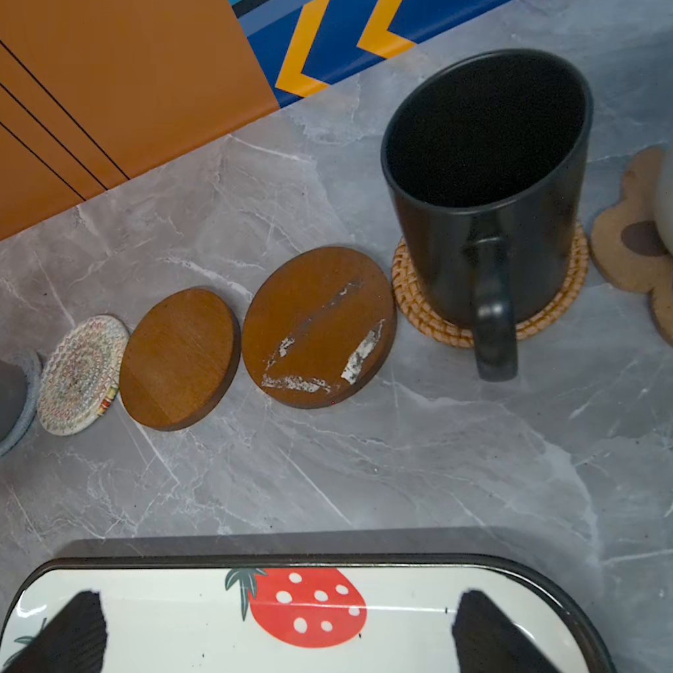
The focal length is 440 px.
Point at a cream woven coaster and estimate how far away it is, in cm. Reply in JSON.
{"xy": [83, 375], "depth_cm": 38.7}
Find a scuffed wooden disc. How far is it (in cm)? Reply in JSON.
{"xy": [318, 328], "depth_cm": 29.1}
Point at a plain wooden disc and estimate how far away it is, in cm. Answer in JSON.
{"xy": [180, 359], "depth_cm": 33.6}
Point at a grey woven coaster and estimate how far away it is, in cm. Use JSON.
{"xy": [25, 418], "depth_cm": 40.4}
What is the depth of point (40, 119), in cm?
46.7
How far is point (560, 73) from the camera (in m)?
0.176
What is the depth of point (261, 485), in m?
0.280
